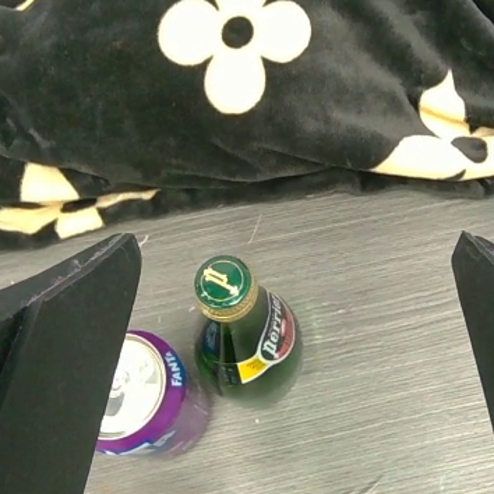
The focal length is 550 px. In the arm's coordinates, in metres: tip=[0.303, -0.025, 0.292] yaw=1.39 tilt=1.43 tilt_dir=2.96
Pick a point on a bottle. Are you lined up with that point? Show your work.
Bottle: at (249, 348)
Going straight down, the gripper lands at: (304, 411)
Offset right in the image ≈ -0.027 m
Offset up in the image ≈ 0.010 m
Image right, in the arm's axes = (cos(yaw), sin(yaw)) = (cos(1.39), sin(1.39)) = (0.180, 0.984)
Image up, in the arm's axes = (-sin(yaw), cos(yaw)) = (-0.984, 0.180)
Move = offset right · image right + offset up · image up = -0.027 · (0.180, 0.984) + 0.010 · (-0.984, 0.180) = (-0.015, -0.025) m
New position = tip + move = (0.303, -0.025) + (-0.015, -0.025) = (0.288, -0.050) m
Length of the move = √((-0.015)² + (-0.025)²) = 0.029 m
Lined up (within 0.02 m)? 0.029 ≥ 0.02, so no
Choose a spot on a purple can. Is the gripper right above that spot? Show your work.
Purple can: at (159, 410)
Going straight down, the gripper lands at: (304, 411)
Offset right in the image ≈ -0.075 m
Offset up in the image ≈ -0.017 m
Image right, in the arm's axes = (cos(yaw), sin(yaw)) = (cos(1.39), sin(1.39)) = (0.180, 0.984)
Image up, in the arm's axes = (-sin(yaw), cos(yaw)) = (-0.984, 0.180)
Move = offset right · image right + offset up · image up = -0.075 · (0.180, 0.984) + (-0.017) · (-0.984, 0.180) = (0.003, -0.077) m
New position = tip + move = (0.303, -0.025) + (0.003, -0.077) = (0.306, -0.102) m
Length of the move = √(0.003² + (-0.077)²) = 0.077 m
Lined up (within 0.02 m)? 0.077 ≥ 0.02, so no
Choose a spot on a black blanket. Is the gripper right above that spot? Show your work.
Black blanket: at (228, 27)
Going straight down, the gripper lands at: (304, 411)
Offset right in the image ≈ -0.051 m
Offset up in the image ≈ 0.228 m
Image right, in the arm's axes = (cos(yaw), sin(yaw)) = (cos(1.39), sin(1.39)) = (0.180, 0.984)
Image up, in the arm's axes = (-sin(yaw), cos(yaw)) = (-0.984, 0.180)
Move = offset right · image right + offset up · image up = -0.051 · (0.180, 0.984) + 0.228 · (-0.984, 0.180) = (-0.234, -0.009) m
New position = tip + move = (0.303, -0.025) + (-0.234, -0.009) = (0.069, -0.034) m
Length of the move = √((-0.234)² + (-0.009)²) = 0.234 m
Lined up (within 0.02 m)? 0.234 ≥ 0.02, so no
